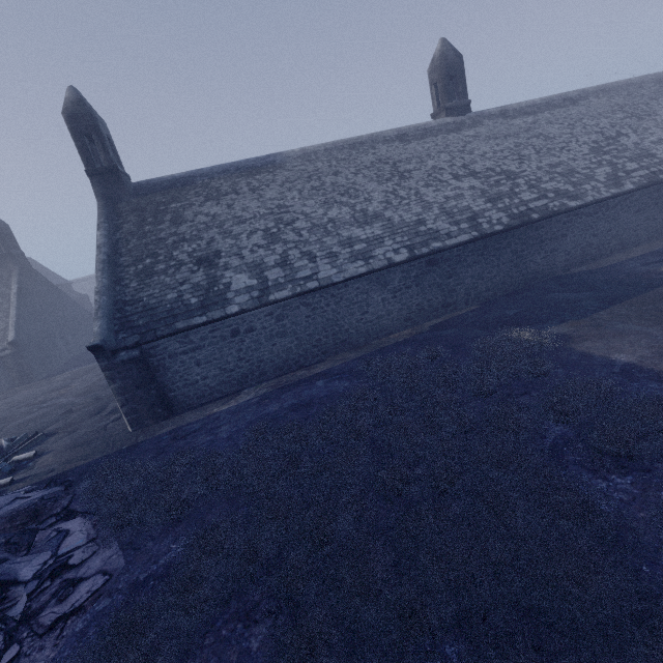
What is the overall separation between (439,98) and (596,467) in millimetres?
21320

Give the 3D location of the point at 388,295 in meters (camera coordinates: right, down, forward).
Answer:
(2.34, -1.46, 13.50)

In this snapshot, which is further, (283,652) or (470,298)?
(470,298)

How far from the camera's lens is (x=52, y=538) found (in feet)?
22.7

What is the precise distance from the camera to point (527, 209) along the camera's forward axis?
14922 mm

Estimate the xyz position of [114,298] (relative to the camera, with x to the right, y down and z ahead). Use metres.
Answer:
(-7.84, -1.18, 11.97)

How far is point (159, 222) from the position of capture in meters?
14.2

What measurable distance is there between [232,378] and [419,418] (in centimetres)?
744

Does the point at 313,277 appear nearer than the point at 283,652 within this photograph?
No

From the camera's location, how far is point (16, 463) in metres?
11.4

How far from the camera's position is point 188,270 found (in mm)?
12742

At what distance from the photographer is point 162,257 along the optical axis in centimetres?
1309

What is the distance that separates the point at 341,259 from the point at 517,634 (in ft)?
37.6

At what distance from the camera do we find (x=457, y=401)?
320 inches

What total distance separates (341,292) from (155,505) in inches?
349

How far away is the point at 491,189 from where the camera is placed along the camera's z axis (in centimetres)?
1570

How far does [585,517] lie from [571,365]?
16.5 ft

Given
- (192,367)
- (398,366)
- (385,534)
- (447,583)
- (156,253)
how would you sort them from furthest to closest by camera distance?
1. (156,253)
2. (192,367)
3. (398,366)
4. (385,534)
5. (447,583)

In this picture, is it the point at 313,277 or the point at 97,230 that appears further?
the point at 97,230

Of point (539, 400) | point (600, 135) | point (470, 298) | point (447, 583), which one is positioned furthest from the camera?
point (600, 135)

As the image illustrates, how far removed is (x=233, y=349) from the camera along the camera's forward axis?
12.2 metres

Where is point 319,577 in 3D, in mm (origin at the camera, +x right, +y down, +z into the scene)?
(-161, 3334, 4492)

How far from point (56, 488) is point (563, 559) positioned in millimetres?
11211
